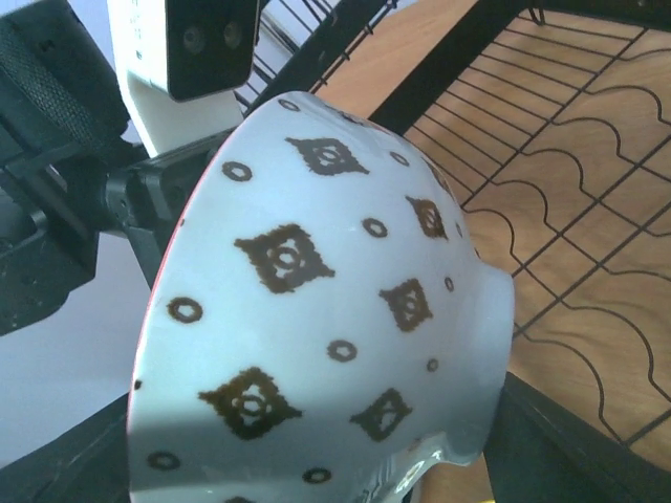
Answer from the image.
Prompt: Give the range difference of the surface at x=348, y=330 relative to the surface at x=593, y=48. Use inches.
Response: Looks like -13 inches.

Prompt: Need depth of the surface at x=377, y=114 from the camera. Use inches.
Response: Somewhere near 20 inches.

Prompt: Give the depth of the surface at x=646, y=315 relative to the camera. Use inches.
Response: The depth is 11 inches.

